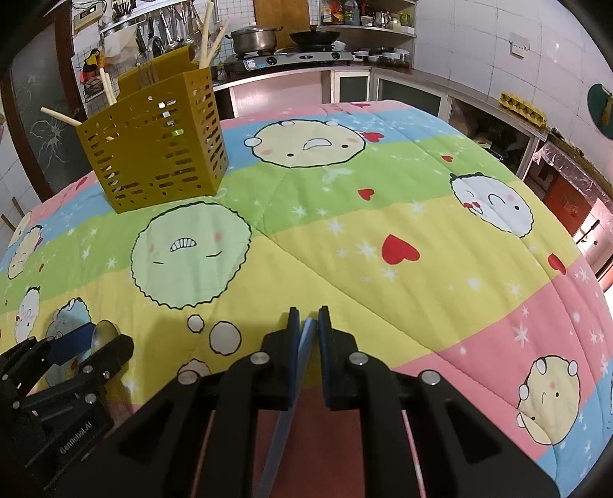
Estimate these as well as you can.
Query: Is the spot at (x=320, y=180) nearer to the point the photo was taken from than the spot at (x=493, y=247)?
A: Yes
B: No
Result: B
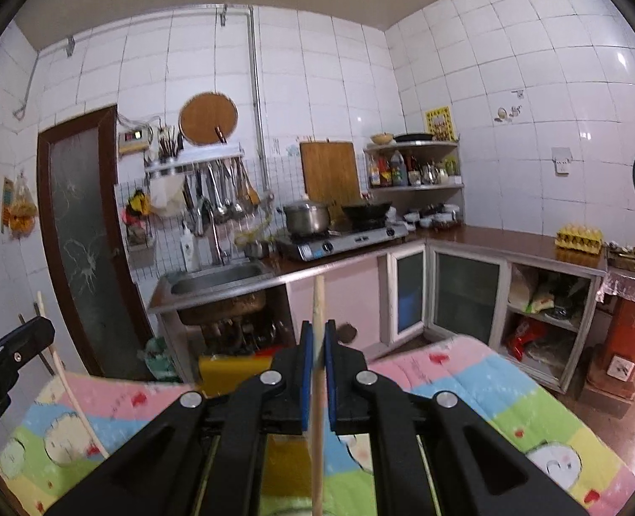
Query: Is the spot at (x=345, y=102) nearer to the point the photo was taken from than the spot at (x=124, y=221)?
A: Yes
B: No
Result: B
